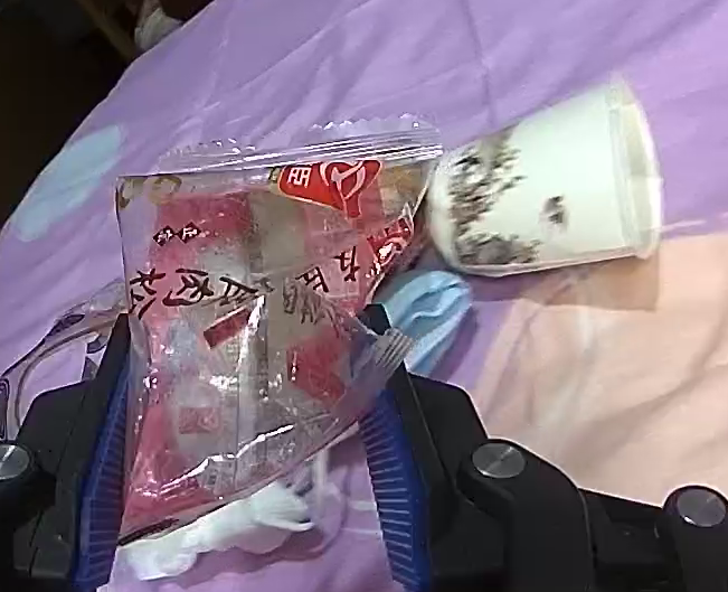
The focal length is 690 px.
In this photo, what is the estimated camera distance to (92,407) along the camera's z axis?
0.086m

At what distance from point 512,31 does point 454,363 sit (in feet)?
0.714

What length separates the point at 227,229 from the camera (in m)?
0.112

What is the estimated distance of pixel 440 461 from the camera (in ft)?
0.278

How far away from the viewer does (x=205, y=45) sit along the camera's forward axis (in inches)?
26.42

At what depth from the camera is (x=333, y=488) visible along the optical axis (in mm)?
254

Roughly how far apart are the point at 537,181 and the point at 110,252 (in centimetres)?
34.6

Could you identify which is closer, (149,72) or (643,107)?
(643,107)

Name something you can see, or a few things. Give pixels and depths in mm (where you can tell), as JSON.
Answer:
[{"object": "paper cup", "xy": [554, 203], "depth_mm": 238}, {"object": "clear red-printed wrapper", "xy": [252, 303]}]

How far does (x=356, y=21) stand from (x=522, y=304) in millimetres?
310

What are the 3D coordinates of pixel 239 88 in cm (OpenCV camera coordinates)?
(-10.1, -17.0, 54.3)

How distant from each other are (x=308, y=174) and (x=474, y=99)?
0.267 m

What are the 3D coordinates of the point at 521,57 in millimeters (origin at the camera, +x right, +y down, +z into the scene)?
(91, -128, 360)

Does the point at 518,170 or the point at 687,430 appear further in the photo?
the point at 518,170

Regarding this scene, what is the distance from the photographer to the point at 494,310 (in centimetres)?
26.9

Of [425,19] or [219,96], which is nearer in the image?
[425,19]

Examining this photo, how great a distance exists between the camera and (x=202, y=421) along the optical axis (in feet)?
0.365

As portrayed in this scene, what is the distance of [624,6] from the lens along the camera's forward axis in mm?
334
